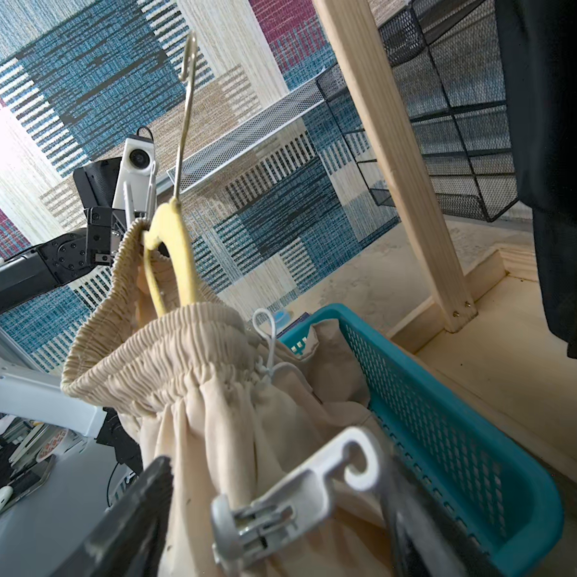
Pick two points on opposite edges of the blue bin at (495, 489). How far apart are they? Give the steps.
Actual size: about 34.2 cm
Edge pixels: (321, 309), (550, 549)
Apparent size = sqrt((550 - 321)^2 + (549 - 309)^2) = 332 px
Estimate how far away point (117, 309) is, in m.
0.235
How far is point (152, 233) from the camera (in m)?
0.230
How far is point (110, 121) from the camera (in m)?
0.703
